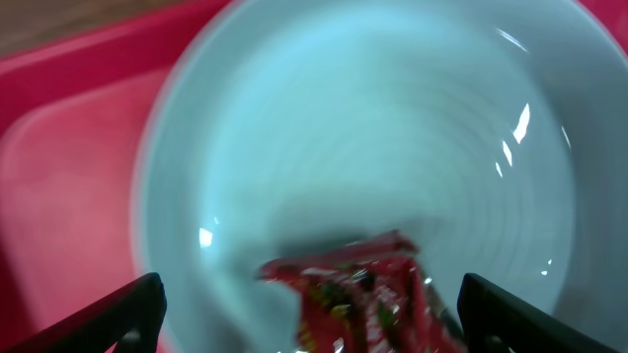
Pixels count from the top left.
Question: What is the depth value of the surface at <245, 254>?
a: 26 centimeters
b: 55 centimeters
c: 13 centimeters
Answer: c

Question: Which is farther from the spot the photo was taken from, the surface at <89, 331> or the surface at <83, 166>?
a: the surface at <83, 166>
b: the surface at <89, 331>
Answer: a

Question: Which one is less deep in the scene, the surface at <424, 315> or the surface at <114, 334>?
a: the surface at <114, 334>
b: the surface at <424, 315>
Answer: a

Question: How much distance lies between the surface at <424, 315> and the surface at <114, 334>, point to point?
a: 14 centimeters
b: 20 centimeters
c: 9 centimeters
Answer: c

